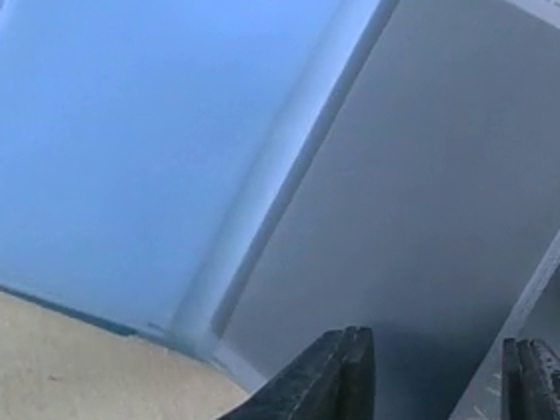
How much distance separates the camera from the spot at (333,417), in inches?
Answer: 4.2 inches.
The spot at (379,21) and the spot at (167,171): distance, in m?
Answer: 0.051 meters.
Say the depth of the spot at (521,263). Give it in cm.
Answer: 15.0 centimeters.
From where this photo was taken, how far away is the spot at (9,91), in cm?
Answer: 17.3 centimeters.
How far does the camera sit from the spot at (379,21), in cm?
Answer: 16.4 centimeters.
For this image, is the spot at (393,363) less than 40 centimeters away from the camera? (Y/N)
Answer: Y.
